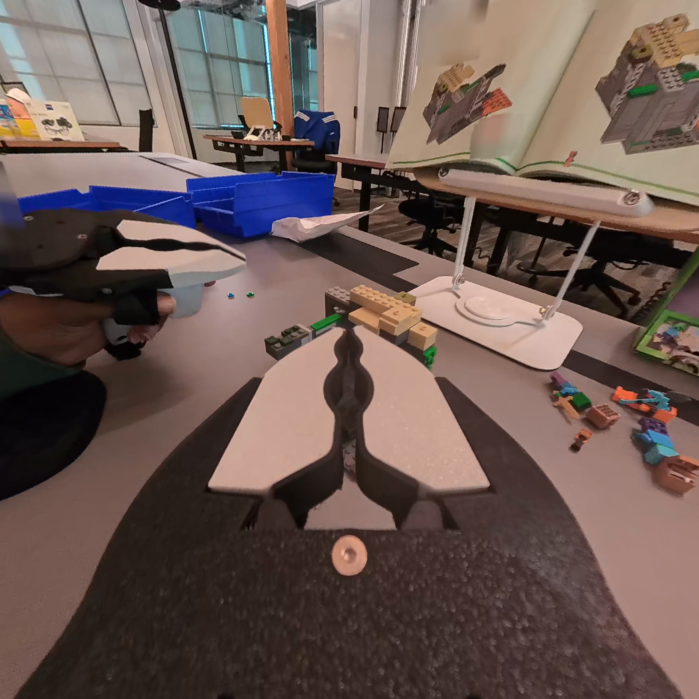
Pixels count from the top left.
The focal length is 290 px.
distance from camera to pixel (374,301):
0.242 m
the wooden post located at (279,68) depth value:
3.674 m
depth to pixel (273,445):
0.073 m
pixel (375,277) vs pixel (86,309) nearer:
pixel (86,309)
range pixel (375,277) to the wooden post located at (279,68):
4.726 m
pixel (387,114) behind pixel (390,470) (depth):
4.473 m
